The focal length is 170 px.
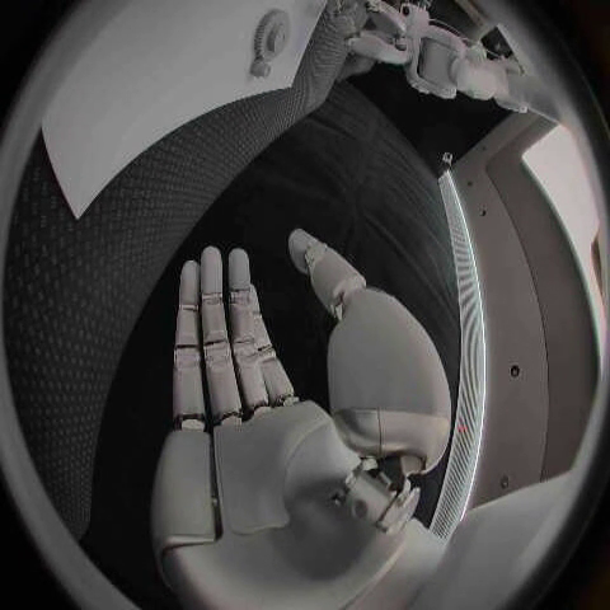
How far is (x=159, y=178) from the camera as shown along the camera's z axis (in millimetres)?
113
